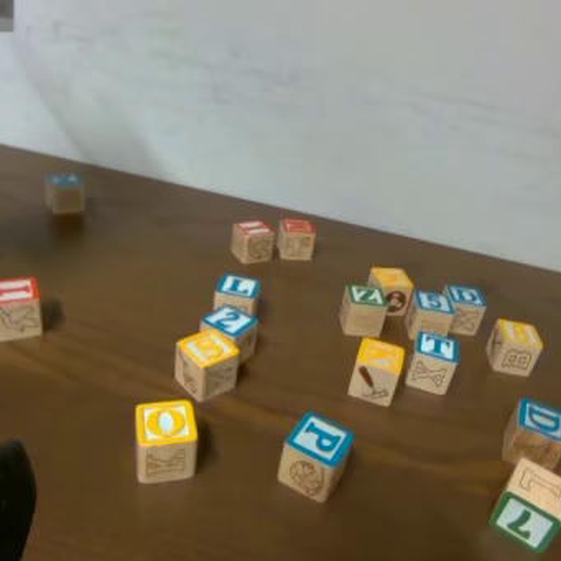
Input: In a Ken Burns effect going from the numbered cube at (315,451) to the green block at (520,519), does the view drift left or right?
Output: Right.
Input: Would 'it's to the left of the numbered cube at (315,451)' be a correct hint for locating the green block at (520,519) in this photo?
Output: No.
